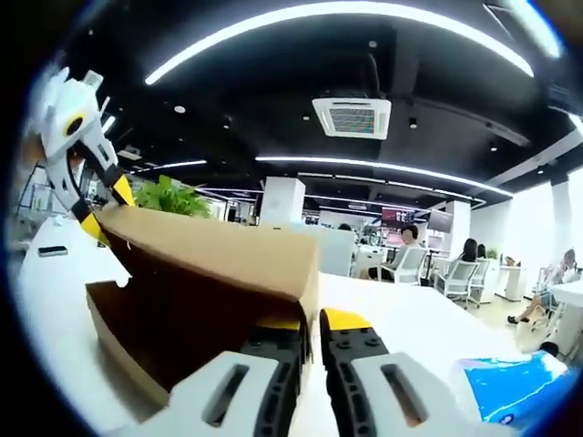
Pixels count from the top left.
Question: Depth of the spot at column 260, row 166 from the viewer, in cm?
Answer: about 453 cm

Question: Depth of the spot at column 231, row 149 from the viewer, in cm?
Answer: about 374 cm

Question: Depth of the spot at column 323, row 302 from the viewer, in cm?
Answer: about 54 cm

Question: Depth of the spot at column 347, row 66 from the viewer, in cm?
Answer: about 157 cm

